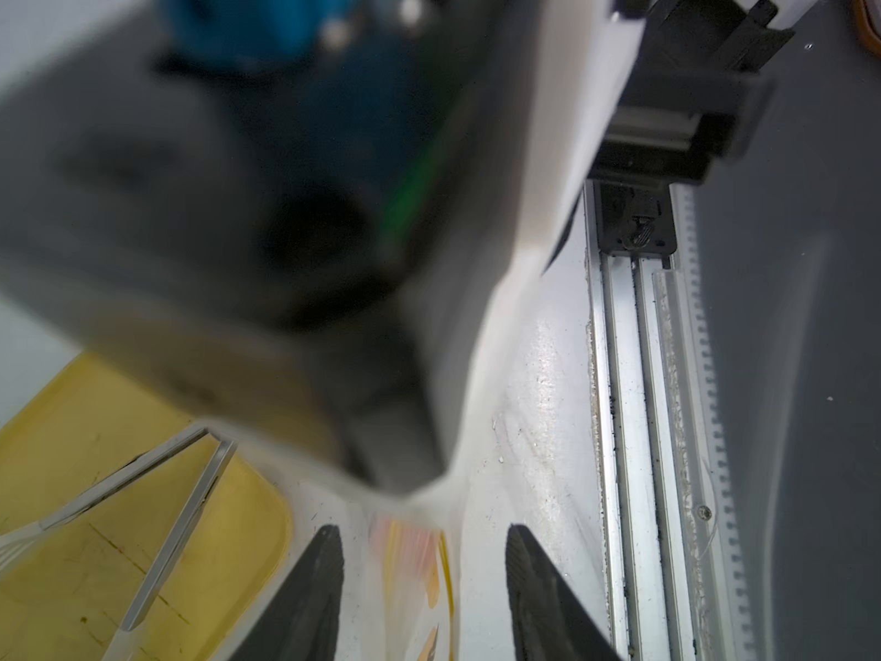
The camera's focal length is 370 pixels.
In the wrist camera frame, the gripper points at the yellow tray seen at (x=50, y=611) by going down.
The side-to-side move that centers the gripper on the yellow tray is 24.5 cm to the left.
Ignoring sideways offset, the yellow tray is ahead of the fingertips along the gripper's axis by 8.1 cm.
